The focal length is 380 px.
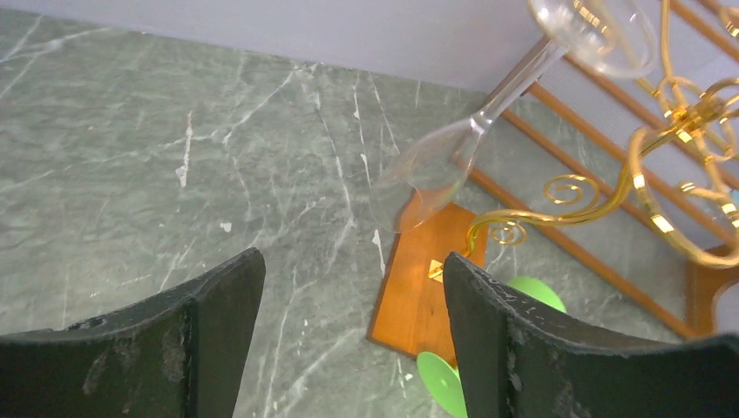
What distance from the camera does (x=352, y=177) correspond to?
499 mm

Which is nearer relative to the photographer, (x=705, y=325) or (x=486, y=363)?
(x=486, y=363)

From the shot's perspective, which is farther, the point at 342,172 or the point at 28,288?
the point at 342,172

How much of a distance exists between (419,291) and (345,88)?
12.52 inches

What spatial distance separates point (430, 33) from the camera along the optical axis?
0.56 meters

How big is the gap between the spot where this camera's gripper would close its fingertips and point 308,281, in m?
0.28

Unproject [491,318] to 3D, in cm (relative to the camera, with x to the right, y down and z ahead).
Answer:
(3.0, 2.6, 9.3)

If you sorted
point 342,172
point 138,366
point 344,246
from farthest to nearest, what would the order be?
1. point 342,172
2. point 344,246
3. point 138,366

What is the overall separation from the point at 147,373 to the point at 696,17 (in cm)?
52.8

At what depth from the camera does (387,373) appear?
405 millimetres

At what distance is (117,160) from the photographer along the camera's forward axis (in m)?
0.40

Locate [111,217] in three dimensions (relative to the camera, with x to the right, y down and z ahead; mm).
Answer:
(-256, 6, 372)

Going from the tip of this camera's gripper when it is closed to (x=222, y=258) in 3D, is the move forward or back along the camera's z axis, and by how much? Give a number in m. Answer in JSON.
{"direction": "forward", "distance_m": 0.245}

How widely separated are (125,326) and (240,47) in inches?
20.92

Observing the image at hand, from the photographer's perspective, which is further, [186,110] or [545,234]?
[545,234]

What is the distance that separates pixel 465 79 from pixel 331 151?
30.2 centimetres

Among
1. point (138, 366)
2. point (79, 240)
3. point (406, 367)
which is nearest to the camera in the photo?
point (138, 366)

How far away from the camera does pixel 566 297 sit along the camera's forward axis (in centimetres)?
54.4

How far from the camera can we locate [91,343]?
0.06m

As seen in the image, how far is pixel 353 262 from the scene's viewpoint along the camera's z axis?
17.55 inches

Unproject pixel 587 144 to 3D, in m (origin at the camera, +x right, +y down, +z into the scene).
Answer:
(0.418, -0.128, 0.712)

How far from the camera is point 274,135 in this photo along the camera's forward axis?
482 millimetres

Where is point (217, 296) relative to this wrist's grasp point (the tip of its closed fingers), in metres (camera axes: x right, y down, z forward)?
(-0.035, 0.006, -0.048)

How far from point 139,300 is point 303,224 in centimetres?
18.1

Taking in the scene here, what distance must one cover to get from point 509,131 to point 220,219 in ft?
1.63

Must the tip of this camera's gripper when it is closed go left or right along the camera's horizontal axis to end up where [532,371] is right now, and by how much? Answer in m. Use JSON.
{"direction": "right", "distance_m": 0.037}

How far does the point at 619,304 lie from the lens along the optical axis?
0.58 metres
